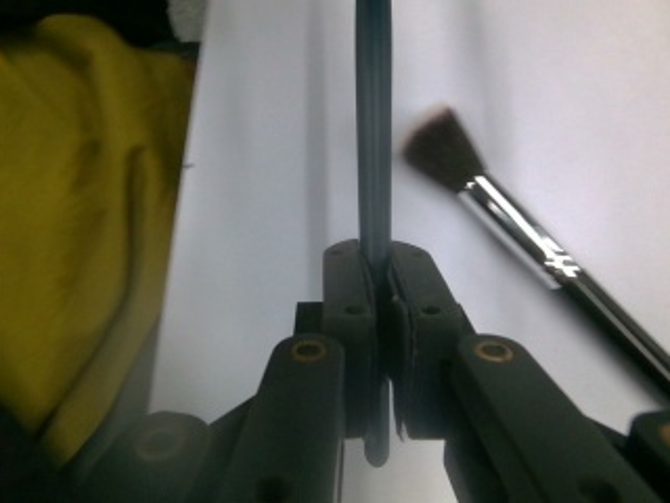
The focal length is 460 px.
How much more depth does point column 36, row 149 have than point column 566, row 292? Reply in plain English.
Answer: It's 9 cm farther away.
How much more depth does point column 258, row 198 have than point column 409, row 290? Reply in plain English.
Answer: It's 10 cm farther away.
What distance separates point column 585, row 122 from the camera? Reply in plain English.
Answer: Roughly 17 cm from the viewpoint.
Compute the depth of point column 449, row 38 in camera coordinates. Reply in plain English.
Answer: About 19 cm from the camera.
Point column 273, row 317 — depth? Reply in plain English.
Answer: It's roughly 17 cm from the lens.
